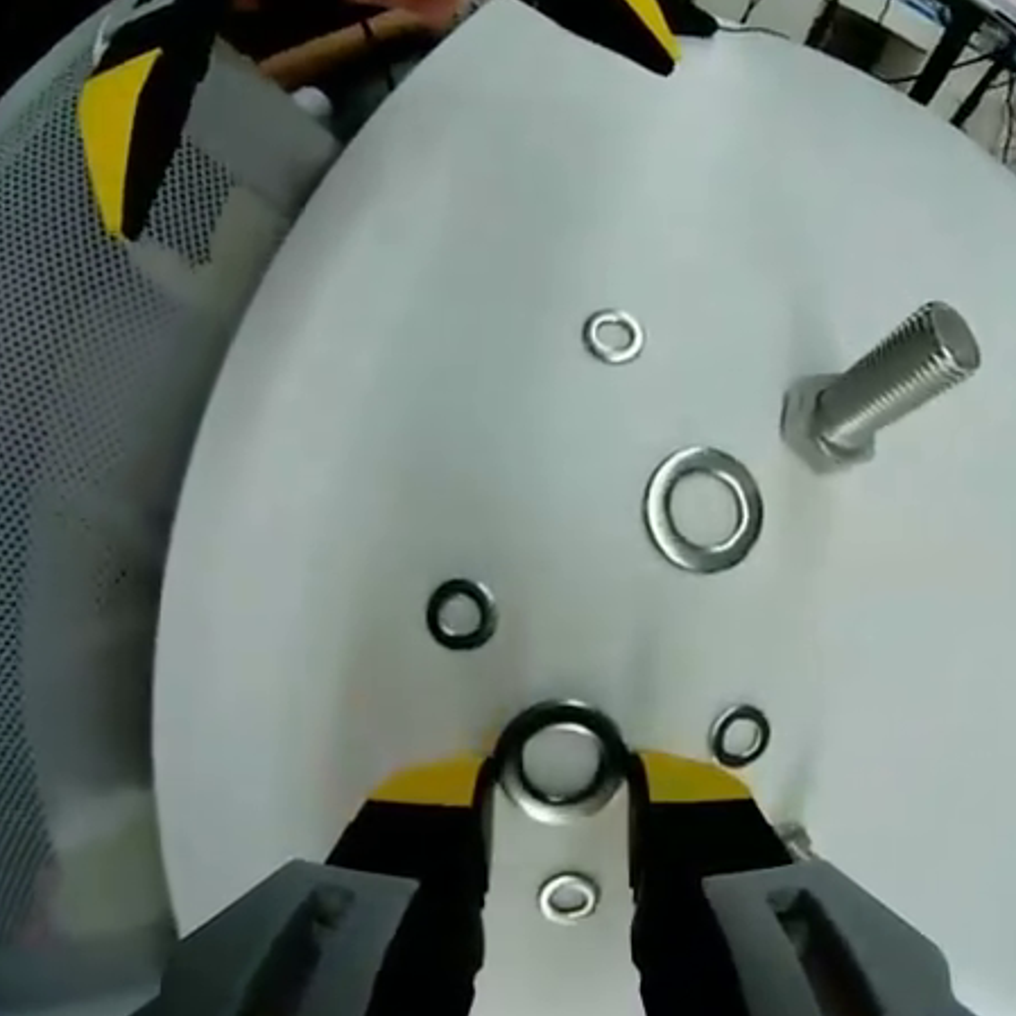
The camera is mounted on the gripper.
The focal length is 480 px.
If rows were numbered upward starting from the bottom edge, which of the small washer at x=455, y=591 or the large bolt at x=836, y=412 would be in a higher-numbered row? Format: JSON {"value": "the large bolt"}
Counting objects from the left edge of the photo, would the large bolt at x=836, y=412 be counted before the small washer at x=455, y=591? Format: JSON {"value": "no"}
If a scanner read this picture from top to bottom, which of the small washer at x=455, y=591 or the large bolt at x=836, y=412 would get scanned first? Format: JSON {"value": "the large bolt"}
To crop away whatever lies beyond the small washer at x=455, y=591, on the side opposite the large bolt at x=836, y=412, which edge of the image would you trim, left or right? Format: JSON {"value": "left"}
